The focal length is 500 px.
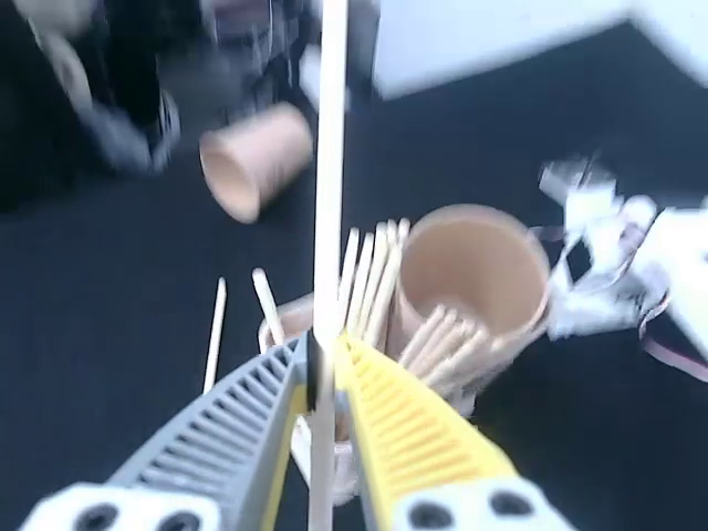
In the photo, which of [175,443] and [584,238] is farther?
[584,238]

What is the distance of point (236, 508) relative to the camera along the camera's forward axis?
0.250 ft

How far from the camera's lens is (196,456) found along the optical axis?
0.087 meters

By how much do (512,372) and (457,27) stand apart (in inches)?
25.80

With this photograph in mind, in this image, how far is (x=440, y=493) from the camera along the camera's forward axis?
0.077 metres

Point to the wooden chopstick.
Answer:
[329,166]

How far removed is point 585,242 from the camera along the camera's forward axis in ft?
1.572

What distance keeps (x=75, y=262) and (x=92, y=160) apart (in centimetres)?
40.5

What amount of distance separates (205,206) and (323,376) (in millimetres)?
390

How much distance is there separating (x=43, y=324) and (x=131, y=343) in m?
0.077

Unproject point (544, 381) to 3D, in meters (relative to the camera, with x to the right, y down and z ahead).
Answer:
(0.166, 0.100, 0.413)

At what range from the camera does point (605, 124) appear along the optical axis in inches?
22.56

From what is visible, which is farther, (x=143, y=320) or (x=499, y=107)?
(x=499, y=107)

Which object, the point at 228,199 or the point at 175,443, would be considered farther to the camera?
the point at 228,199

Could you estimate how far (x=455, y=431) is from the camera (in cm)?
9.5

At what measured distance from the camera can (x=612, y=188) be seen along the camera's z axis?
0.523 m

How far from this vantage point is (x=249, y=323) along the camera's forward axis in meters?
0.430

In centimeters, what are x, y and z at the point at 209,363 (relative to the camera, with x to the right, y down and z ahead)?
(-10.8, 8.5, 41.0)
